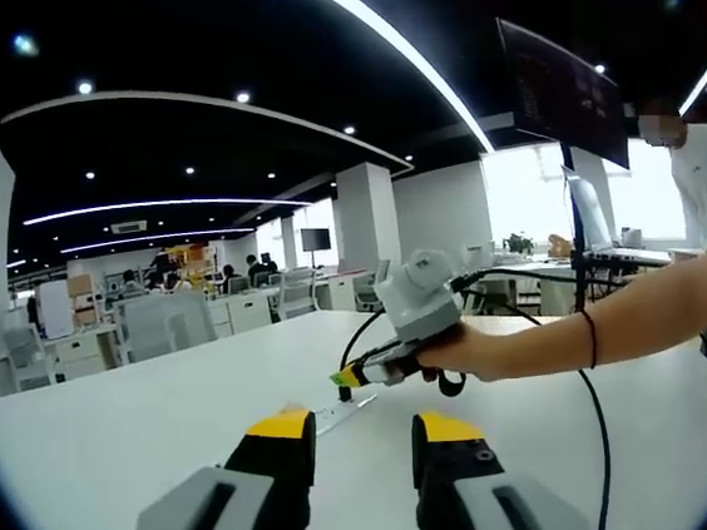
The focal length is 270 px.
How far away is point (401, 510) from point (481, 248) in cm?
223.7

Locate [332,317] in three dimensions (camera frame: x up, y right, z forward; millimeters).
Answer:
(-187, -74, 929)

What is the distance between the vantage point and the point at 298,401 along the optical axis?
1.131 ft

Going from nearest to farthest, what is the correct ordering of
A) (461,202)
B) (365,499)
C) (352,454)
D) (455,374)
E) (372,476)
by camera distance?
(365,499) < (372,476) < (352,454) < (455,374) < (461,202)

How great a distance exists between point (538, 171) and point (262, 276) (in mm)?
5050

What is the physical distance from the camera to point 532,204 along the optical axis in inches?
145.54

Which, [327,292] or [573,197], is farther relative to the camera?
[327,292]

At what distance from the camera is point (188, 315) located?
1098 millimetres

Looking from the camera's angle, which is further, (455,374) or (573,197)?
(573,197)

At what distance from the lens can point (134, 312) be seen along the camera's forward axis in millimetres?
884

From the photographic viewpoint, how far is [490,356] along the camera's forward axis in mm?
212

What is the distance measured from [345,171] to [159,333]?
417.5 centimetres

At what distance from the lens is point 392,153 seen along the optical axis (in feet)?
14.19

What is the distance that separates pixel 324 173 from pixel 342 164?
505 mm

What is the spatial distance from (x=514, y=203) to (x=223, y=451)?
4912mm

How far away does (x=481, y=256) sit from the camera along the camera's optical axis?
208.1 cm

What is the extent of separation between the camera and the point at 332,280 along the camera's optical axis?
3.02 metres

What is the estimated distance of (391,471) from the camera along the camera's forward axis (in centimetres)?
18.5

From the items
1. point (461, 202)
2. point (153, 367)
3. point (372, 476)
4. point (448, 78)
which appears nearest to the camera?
point (372, 476)

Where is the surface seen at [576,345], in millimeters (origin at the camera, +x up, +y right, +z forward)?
(-66, 198, 164)

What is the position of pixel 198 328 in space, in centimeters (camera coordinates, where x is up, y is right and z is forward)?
(-29.8, -76.4, 111.1)

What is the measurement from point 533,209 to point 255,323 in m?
4.47

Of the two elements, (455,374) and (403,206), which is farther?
(403,206)
